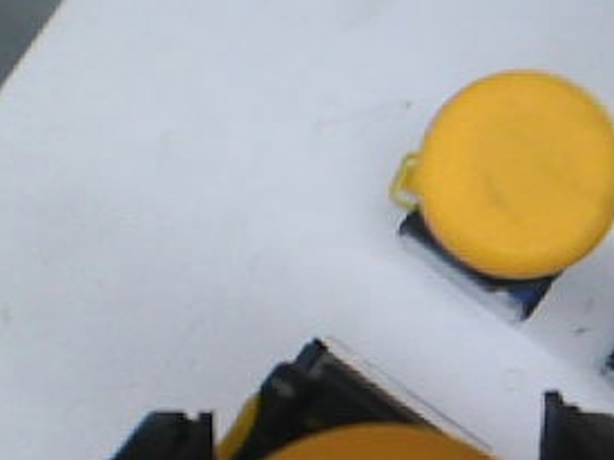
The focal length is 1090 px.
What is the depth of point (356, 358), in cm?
26.6
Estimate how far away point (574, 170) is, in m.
0.196
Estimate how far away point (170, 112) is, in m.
0.278
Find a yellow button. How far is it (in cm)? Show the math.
Location: (516, 181)
Edges: (447, 248), (596, 100)
Size in pixels = sqrt((596 - 447)**2 + (248 - 100)**2) = 210 px
Physical size ~ 3.8 cm
Depth = focal length * physical size / size in pixels = 1090 * 3.8 / 210 = 19.7 cm
